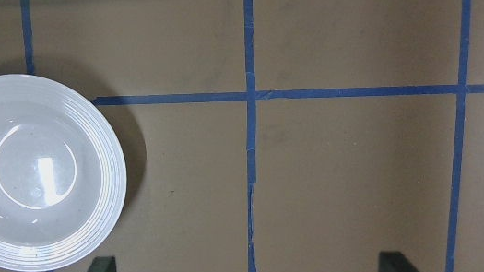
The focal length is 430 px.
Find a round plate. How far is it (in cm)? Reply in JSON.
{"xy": [23, 163], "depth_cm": 48.8}
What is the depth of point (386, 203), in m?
0.50
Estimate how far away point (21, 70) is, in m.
0.48
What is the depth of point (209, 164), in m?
0.49
